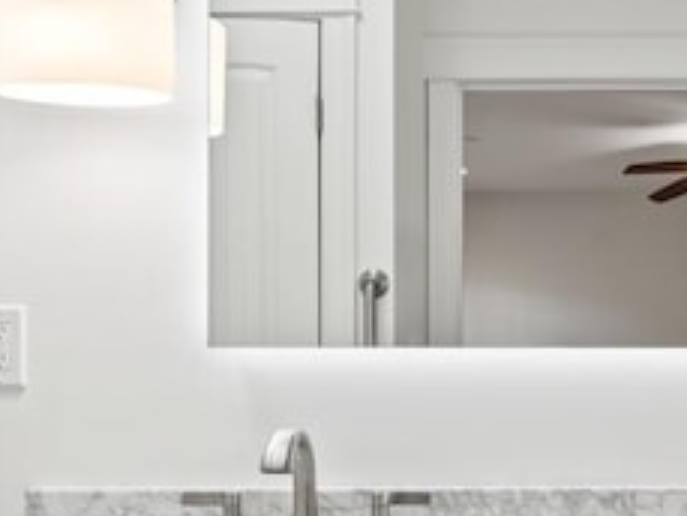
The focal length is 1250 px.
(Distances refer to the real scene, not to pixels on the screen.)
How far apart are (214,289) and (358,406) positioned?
0.78 feet

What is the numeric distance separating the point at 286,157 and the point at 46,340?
0.39 m

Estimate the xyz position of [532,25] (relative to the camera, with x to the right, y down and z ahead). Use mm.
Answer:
(249, -302, 1665)

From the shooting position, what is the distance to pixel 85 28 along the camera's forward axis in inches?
62.9

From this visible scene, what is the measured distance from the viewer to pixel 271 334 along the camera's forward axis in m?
1.67

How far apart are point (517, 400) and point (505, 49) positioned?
46 cm

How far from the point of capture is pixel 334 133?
66.2 inches

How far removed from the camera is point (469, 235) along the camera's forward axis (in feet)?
5.37

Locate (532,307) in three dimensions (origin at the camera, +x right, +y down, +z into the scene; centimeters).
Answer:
(24, 6, 161)

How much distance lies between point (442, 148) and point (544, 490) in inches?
18.2

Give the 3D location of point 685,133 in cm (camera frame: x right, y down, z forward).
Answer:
(44, -16, 160)

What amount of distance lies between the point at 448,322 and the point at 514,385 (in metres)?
0.12

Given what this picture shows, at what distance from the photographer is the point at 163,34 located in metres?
1.65

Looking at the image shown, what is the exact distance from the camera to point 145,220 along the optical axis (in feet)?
5.62

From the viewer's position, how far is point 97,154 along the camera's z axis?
1.73 meters

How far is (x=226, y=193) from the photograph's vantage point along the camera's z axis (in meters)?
1.70

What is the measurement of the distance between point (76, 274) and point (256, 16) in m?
0.41

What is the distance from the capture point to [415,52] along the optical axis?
1.68 m
